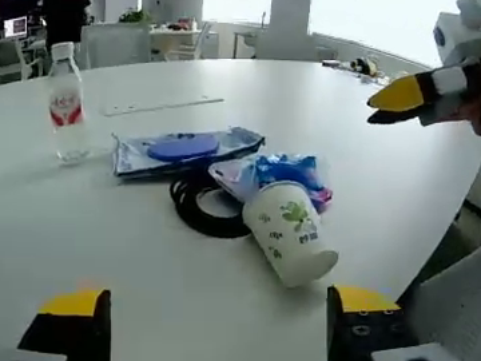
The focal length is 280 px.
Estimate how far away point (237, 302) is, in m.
0.215
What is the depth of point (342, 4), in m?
2.314
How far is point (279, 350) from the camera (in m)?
0.176
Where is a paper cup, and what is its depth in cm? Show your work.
Pixel: (282, 217)
Endpoints: (263, 250), (318, 216)
Apparent size = sqrt((318 - 263)^2 + (250 - 216)^2) = 65 px
True size: about 5.5 cm
Depth = focal length * true size / apparent size = 280 * 5.5 / 65 = 23.7 cm
